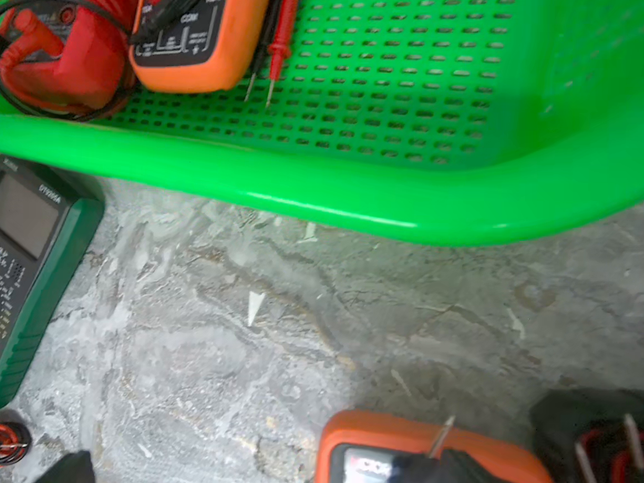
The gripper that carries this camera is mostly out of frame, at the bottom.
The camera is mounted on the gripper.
**Question:** Need the left-right offset of the orange-cased multimeter near <338, 435> wrt the fingertips. Tell me briefly.
**Answer:** 2.7 cm right, more or less.

**Question:** Suppose you drive the end effector forward by 6 cm. Would you still come up short of the orange-cased multimeter near <338, 435>?
**Answer:** no

